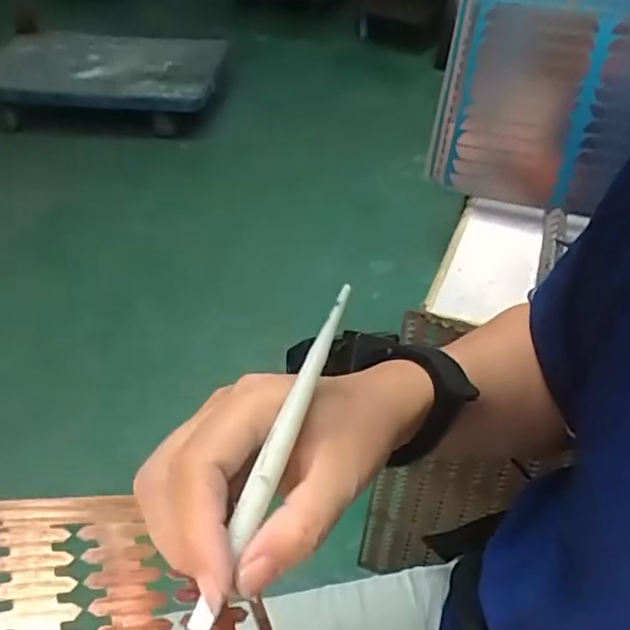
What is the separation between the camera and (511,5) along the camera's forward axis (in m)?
0.751

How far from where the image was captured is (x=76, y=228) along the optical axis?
1346mm

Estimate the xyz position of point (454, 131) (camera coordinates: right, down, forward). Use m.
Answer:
(0.196, -0.258, 0.842)

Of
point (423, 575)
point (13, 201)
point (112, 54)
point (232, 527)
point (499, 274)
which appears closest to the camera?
point (232, 527)

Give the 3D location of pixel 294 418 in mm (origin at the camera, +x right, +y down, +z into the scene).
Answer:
(-8, 38, 219)

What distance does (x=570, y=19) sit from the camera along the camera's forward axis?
755mm

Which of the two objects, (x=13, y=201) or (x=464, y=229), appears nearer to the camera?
(x=464, y=229)

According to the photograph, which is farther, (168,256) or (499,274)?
(168,256)

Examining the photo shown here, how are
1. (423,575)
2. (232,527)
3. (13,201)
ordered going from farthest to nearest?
1. (13,201)
2. (423,575)
3. (232,527)

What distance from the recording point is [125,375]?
59.68 inches

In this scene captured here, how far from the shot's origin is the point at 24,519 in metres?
0.238

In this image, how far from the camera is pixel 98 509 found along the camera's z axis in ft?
0.841

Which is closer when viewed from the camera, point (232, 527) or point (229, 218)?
point (232, 527)

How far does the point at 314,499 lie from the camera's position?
0.702 ft

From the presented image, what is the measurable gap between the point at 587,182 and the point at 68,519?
77.1 centimetres

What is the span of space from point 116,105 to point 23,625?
1.897 m

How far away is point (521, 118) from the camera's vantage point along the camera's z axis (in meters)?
0.809

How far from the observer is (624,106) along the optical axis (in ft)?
2.506

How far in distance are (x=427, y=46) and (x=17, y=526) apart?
101.35 inches

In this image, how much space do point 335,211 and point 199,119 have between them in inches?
35.10

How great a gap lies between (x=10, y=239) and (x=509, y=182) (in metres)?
1.081

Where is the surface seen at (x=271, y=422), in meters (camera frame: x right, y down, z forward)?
(-0.016, 0.039, 0.220)

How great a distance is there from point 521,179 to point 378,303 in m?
0.686
